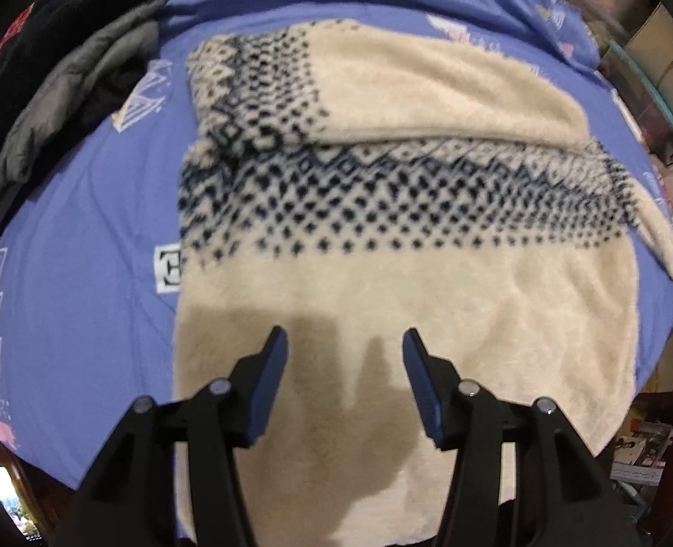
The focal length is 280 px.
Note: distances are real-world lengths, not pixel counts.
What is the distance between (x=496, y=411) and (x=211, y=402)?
8.4 cm

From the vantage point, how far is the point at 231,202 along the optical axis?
6.93 inches

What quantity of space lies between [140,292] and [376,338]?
175mm

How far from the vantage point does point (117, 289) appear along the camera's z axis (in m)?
0.17

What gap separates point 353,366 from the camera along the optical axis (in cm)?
15.8

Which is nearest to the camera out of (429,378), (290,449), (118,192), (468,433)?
(468,433)

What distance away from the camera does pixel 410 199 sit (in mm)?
185

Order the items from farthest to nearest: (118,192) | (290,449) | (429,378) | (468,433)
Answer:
(118,192), (290,449), (429,378), (468,433)

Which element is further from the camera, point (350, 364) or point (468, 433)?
point (350, 364)

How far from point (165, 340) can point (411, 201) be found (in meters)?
0.20

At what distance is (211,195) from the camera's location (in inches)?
6.76

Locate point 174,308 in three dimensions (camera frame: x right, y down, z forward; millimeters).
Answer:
(-114, 24, 168)

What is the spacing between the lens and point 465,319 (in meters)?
0.17

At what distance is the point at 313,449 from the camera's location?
5.59 inches

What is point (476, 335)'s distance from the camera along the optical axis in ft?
0.55

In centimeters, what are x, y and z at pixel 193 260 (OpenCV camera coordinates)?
(-9.6, -0.8, 16.6)

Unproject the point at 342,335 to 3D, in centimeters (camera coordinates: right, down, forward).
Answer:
(0.4, 3.7, 16.2)

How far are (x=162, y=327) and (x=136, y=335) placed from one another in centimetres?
2.6

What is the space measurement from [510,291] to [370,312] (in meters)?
0.11

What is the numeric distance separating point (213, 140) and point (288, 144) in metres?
0.06

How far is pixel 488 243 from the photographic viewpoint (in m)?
0.18

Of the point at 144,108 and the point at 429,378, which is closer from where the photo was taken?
the point at 429,378
